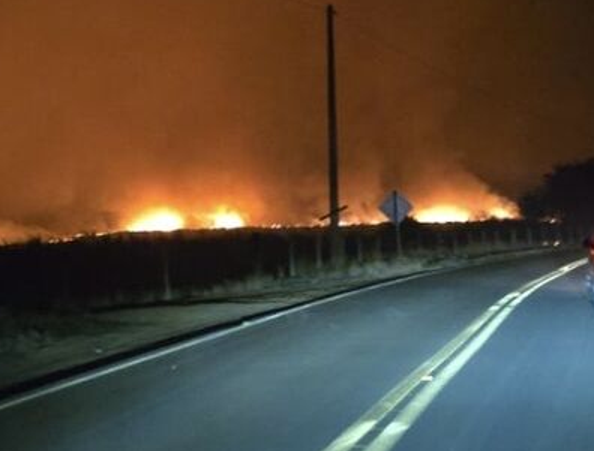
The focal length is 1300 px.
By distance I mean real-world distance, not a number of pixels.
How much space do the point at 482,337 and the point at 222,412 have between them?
292 inches

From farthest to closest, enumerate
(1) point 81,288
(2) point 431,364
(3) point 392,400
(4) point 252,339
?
(1) point 81,288 → (4) point 252,339 → (2) point 431,364 → (3) point 392,400

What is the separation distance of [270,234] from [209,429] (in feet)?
146

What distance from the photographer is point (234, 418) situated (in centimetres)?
1206

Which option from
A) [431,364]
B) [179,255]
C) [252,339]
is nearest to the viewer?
[431,364]

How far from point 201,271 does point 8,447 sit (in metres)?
33.3

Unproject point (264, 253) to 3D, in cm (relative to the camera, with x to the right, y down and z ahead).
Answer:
(-122, 107, 4916)

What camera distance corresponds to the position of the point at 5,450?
34.8 ft

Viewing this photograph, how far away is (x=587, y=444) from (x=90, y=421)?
4.44 metres

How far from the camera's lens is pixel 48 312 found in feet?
86.2

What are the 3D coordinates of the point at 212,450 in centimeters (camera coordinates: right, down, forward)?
(-68, 180, 1050)

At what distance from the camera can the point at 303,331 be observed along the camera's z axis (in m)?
21.0

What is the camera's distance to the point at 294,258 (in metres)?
47.0

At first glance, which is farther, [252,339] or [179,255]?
[179,255]

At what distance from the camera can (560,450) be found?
1028 centimetres

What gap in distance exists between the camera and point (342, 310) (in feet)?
83.7

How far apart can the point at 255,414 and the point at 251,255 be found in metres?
34.1

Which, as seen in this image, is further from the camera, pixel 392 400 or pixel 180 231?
pixel 180 231

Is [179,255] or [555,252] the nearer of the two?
[179,255]

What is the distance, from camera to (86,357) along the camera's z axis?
17.8 metres

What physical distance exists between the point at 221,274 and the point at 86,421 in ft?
104

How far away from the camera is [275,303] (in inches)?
1158

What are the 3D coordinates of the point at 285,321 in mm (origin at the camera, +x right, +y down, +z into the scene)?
(-205, 1717, 23417)
